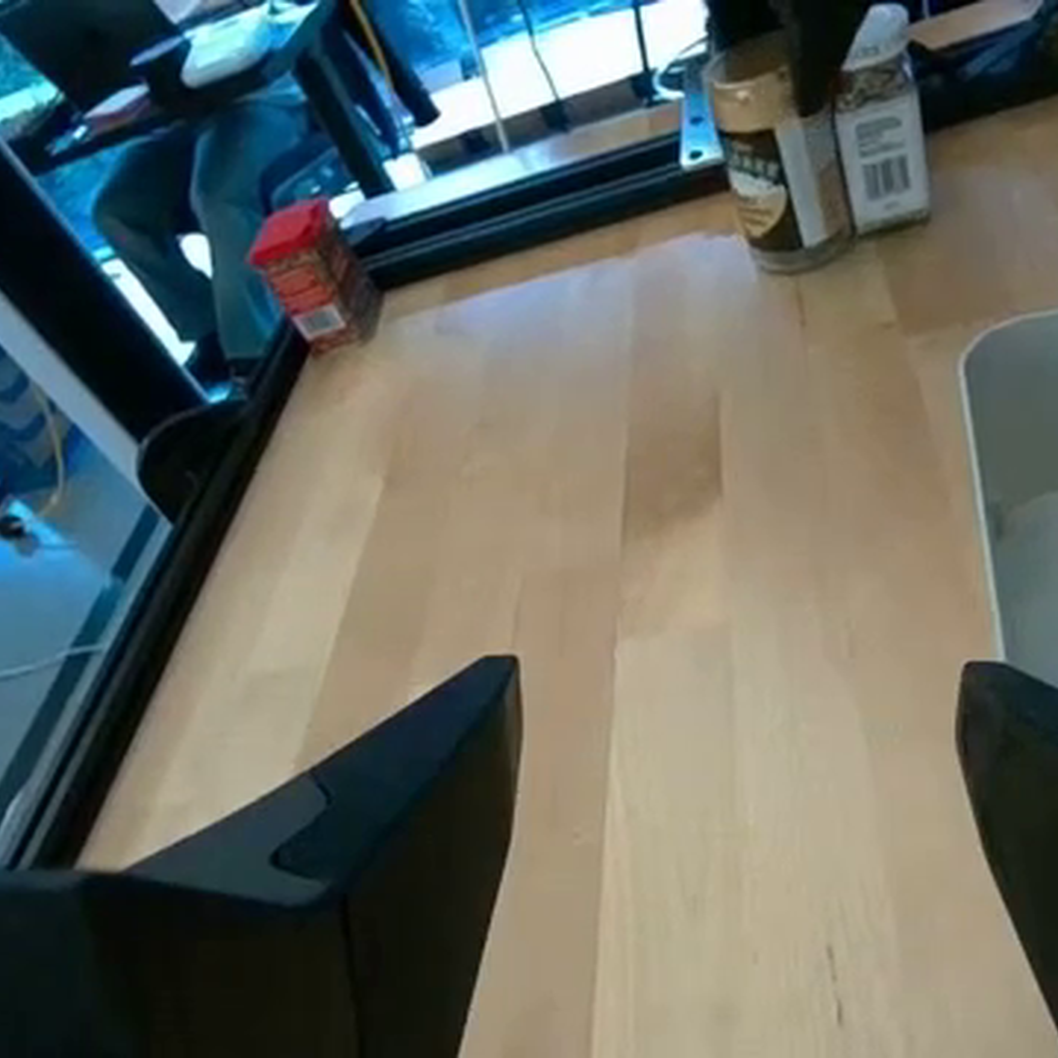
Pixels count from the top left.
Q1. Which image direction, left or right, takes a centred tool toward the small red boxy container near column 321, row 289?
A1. Left.

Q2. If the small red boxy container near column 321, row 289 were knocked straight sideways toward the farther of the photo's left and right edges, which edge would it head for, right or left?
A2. Right.

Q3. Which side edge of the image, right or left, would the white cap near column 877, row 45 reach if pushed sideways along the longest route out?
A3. Left.

